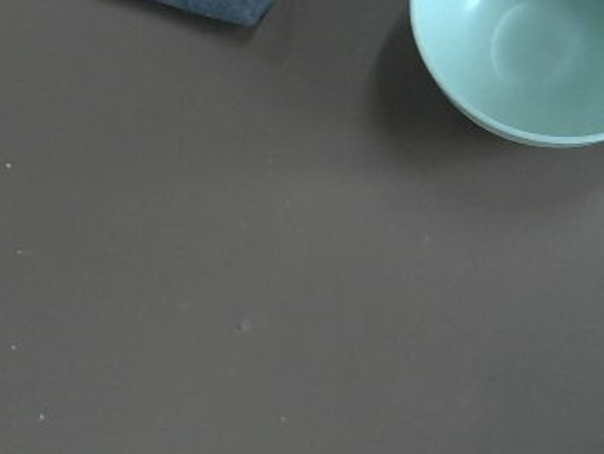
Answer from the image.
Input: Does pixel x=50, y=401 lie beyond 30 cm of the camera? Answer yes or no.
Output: yes
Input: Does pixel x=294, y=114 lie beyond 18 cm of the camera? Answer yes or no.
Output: yes
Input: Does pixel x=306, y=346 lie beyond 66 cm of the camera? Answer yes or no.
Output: no
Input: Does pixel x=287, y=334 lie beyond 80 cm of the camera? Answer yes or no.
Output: no
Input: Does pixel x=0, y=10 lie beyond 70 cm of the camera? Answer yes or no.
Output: no
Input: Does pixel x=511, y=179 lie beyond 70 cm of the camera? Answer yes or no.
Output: no
